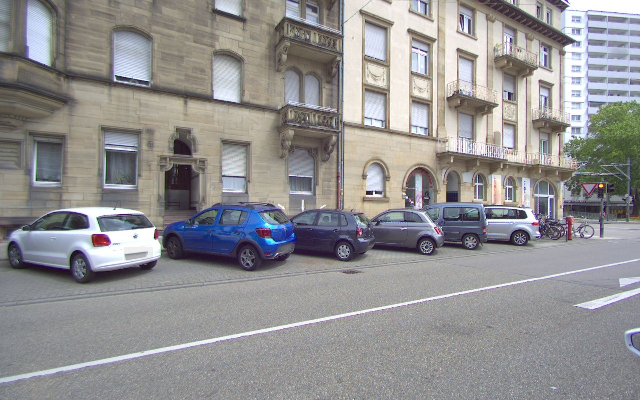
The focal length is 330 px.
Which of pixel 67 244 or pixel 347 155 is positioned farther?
pixel 347 155

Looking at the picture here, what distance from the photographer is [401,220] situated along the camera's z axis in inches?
460

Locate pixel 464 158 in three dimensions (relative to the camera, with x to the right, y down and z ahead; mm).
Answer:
(9485, -2788, 21854)

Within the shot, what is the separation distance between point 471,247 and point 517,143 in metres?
16.8

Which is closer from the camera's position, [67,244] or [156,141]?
[67,244]

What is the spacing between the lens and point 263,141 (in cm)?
1471

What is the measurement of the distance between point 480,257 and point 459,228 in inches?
95.7

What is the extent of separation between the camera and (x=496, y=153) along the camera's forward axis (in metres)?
22.9

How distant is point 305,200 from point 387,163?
555cm

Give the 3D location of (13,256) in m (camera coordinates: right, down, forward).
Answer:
(-7.16, 1.20, 7.59)

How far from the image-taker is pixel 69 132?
11.2 metres

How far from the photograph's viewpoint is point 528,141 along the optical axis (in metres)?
26.1

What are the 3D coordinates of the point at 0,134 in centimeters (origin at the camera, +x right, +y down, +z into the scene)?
(-1013, -206, 1033)

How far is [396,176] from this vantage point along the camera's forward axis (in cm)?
1887

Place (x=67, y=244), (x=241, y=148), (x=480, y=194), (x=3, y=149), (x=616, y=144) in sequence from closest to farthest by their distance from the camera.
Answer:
(x=67, y=244)
(x=3, y=149)
(x=241, y=148)
(x=480, y=194)
(x=616, y=144)

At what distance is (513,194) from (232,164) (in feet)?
69.9

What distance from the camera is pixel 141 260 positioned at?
23.9 feet

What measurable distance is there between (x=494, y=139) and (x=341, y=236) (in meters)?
18.6

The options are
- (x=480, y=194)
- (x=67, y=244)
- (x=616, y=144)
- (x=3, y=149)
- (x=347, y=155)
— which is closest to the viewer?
(x=67, y=244)

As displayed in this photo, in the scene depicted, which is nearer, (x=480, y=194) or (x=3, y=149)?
(x=3, y=149)

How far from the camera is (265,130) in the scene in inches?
583

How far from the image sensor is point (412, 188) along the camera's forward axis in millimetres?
23045

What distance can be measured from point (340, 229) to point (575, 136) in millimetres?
89473
